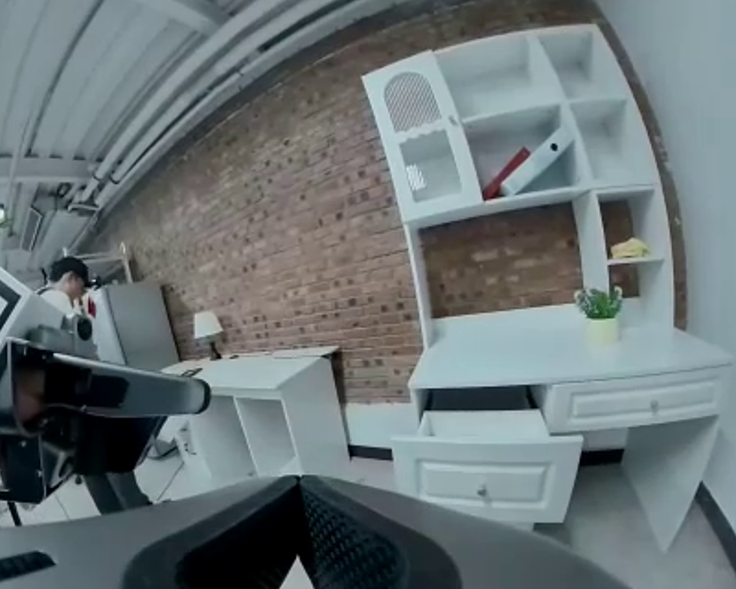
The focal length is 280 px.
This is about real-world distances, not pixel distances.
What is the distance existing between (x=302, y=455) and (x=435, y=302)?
97.4 cm

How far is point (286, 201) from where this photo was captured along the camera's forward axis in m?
1.604

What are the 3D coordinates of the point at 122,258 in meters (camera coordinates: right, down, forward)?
(-2.423, -0.469, 2.146)

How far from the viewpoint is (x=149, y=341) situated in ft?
5.882

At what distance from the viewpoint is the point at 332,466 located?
1.330 meters

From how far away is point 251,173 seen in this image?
1658 millimetres

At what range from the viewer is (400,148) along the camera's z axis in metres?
1.068

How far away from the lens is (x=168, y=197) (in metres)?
1.940

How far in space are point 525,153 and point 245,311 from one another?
176.4 cm

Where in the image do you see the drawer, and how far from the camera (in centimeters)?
[488, 470], 49.5 centimeters

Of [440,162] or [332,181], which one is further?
[332,181]

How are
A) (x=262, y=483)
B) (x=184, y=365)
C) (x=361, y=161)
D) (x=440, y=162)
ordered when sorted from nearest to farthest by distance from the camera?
(x=262, y=483) < (x=440, y=162) < (x=361, y=161) < (x=184, y=365)

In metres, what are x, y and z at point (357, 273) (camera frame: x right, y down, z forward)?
(-0.053, -0.115, 1.516)

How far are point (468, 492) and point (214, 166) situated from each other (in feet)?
7.374

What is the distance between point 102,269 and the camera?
210.8cm

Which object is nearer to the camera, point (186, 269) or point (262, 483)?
point (262, 483)

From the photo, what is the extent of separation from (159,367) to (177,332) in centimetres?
37.5

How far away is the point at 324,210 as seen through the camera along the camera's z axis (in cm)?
153.5
